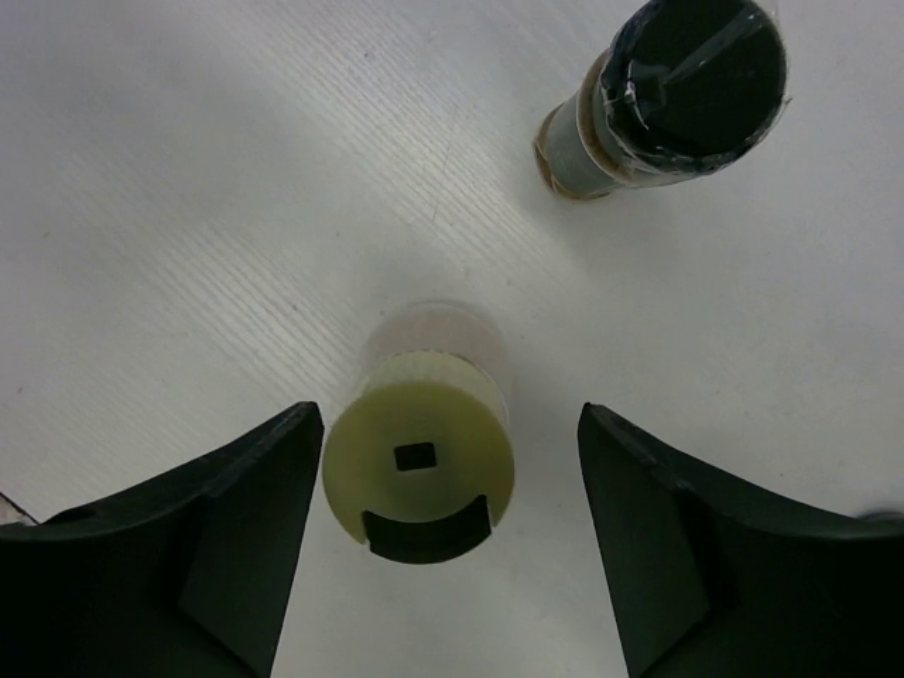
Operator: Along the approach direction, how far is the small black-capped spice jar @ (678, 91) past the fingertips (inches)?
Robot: 1.5 inches
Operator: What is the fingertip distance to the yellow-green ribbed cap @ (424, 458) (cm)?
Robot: 2.1 centimetres
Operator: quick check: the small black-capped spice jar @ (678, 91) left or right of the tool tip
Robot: right
